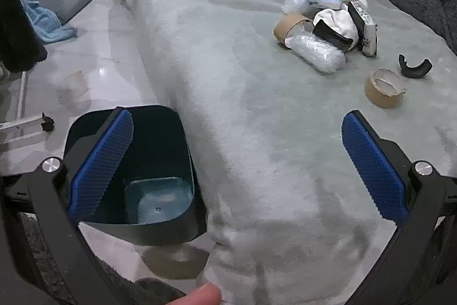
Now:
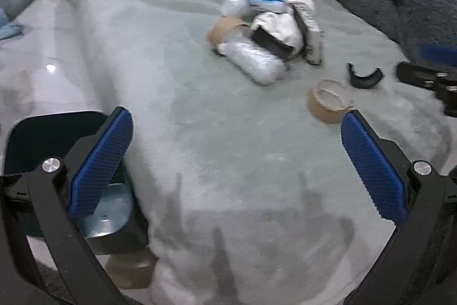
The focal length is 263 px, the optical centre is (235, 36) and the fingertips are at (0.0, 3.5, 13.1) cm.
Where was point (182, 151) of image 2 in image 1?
[254, 134]
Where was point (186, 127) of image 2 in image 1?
[258, 112]
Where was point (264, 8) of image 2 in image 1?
[323, 5]
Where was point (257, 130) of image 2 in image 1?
[322, 113]
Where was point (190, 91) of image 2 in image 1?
[261, 80]
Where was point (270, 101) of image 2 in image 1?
[333, 88]
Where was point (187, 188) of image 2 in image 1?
[258, 167]
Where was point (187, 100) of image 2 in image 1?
[258, 88]
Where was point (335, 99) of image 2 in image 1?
[390, 87]
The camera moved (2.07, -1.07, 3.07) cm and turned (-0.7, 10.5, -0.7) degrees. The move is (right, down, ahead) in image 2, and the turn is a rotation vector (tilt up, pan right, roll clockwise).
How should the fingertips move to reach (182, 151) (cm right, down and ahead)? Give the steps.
Same point in image 1: (254, 134)
Lens distortion: too large to triangulate
Estimated depth: about 22.3 cm
Right of the camera: about -4.9 cm
Down from the camera: about 10.6 cm
Offset = (right, down, depth) - fingertips = (-4.9, 10.6, 22.3) - (0.0, 3.5, 13.1) = (-4.9, 7.1, 9.2) cm
Would closing now pinch that exact spot? no
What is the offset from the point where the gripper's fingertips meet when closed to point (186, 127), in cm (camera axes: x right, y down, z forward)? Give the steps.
Same point in image 1: (258, 112)
Lens distortion: too large to triangulate
Estimated depth: about 23.9 cm
Right of the camera: about -4.7 cm
Down from the camera: about 8.7 cm
Offset = (right, down, depth) - fingertips = (-4.7, 8.7, 23.9) - (0.0, 3.5, 13.1) = (-4.7, 5.2, 10.8) cm
Would closing now pinch that exact spot? no
